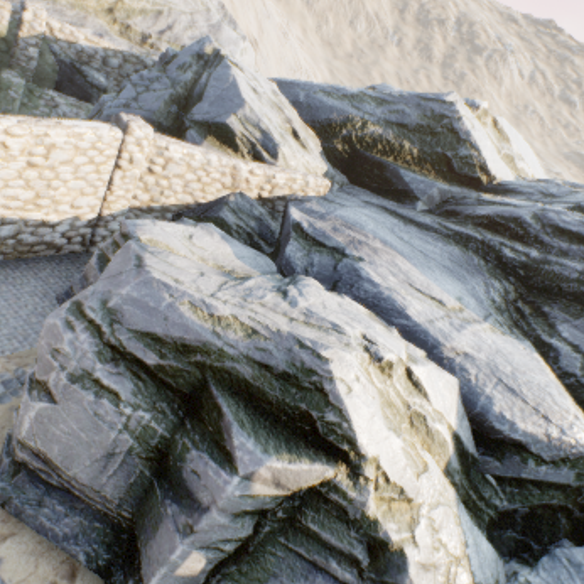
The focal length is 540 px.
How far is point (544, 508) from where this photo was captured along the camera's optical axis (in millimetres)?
9194

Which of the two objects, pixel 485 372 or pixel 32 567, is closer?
pixel 32 567

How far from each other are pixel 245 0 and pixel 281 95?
67.5m

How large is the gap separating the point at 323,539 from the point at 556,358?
6.59 m

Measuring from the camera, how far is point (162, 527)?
6.39m

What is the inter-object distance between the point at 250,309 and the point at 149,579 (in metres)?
3.42

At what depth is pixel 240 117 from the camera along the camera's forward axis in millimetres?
14932

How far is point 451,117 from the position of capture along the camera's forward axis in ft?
59.6

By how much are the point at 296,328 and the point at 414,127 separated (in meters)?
13.4

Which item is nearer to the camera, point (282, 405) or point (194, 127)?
point (282, 405)

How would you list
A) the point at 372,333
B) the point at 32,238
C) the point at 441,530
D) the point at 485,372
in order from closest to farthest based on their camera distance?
the point at 441,530 < the point at 372,333 < the point at 485,372 < the point at 32,238

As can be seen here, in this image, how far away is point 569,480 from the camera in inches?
334

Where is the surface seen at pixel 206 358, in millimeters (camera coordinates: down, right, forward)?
(823, -1052, 6775)

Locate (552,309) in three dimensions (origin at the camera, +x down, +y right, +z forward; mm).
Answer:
(392, 5975, 12199)

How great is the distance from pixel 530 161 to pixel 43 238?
68.7ft

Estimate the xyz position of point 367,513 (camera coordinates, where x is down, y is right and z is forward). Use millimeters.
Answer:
(2704, 927, 6622)

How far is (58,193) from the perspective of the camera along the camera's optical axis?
11.2 metres

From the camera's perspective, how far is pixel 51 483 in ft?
23.1

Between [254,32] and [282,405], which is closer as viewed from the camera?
[282,405]

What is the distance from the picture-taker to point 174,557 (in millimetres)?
6138

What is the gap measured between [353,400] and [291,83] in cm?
1492

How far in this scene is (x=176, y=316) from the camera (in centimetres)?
688

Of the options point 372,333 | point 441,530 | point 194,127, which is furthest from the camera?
point 194,127
